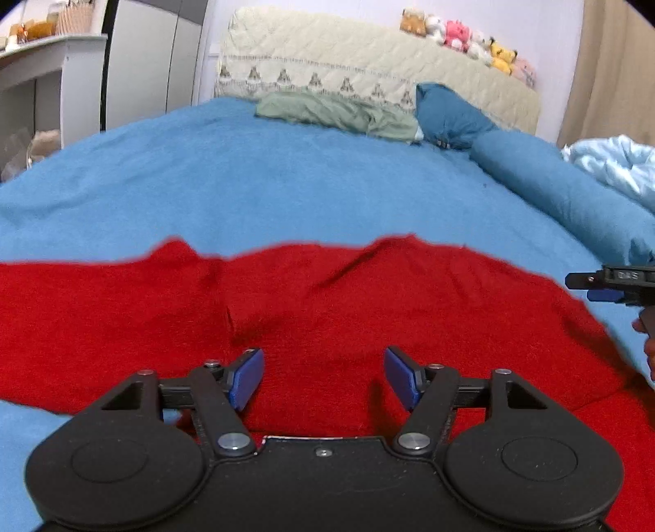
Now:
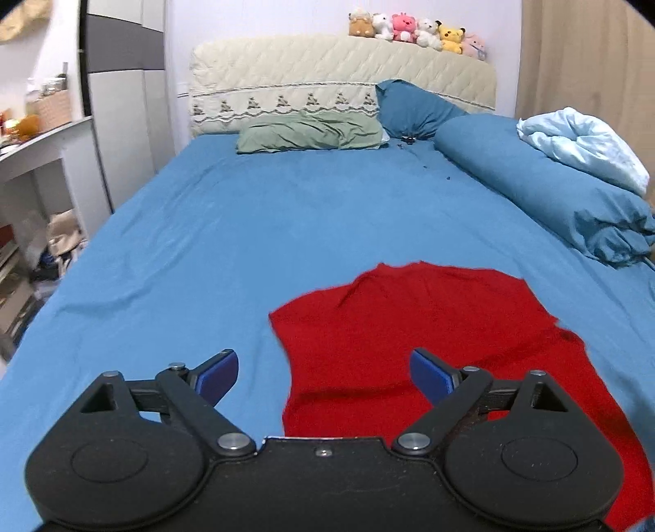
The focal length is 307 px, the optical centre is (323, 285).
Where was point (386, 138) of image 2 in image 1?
[420, 135]
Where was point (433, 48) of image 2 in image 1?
[483, 62]
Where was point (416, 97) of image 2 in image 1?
[457, 105]
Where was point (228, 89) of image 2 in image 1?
[261, 56]
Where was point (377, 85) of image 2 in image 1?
[418, 84]
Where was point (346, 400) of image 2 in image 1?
hidden
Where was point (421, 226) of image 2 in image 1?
[460, 213]
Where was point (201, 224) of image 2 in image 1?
[185, 154]
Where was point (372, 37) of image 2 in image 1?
[422, 36]
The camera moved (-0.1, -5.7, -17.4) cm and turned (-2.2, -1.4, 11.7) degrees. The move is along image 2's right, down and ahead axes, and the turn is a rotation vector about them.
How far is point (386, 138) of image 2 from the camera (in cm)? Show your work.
Same point in image 1: (420, 135)
Lens distortion: too large to triangulate
Depth ≈ 117.6 cm
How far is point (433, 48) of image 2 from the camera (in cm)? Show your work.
Same point in image 1: (483, 62)
Lens distortion: too large to triangulate
Depth ≈ 126.5 cm
